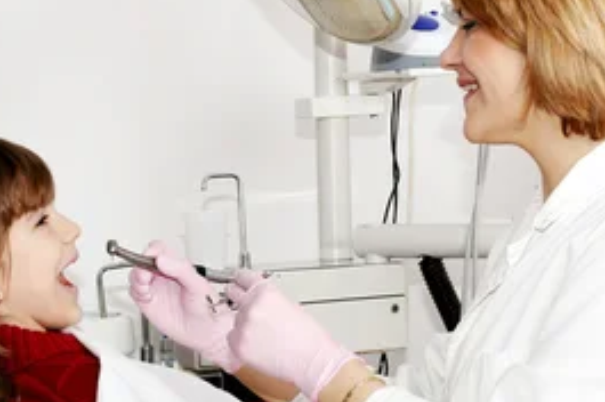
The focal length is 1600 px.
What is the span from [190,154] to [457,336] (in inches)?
53.8

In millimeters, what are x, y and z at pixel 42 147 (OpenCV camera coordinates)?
(-466, -96, 2878)

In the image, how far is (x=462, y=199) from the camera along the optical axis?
10.7 feet

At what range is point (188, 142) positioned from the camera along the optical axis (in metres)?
2.99

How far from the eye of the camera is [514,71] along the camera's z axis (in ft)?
5.35

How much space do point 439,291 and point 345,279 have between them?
0.20m

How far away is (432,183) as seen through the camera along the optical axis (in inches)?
127

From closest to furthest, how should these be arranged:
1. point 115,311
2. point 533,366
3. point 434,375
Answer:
1. point 533,366
2. point 434,375
3. point 115,311

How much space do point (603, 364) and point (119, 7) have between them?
1.72 meters

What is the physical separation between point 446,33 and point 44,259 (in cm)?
79

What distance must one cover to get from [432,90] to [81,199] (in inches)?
30.2

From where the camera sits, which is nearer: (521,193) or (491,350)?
(491,350)

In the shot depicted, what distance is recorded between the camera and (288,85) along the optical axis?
3066mm

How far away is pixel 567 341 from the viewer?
143 cm

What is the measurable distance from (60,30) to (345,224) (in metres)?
0.65

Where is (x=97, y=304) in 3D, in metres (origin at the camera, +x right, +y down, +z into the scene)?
(-0.37, 0.19, 2.89)

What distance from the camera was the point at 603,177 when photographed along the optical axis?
160 cm

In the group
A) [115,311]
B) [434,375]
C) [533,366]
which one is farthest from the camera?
[115,311]

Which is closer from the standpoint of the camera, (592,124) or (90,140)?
(592,124)

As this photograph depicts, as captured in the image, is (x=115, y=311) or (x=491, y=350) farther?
(x=115, y=311)

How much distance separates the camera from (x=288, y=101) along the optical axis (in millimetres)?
3072

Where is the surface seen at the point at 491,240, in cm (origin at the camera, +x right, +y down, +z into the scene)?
(29, 6, 244)

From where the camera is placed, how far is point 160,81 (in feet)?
9.71
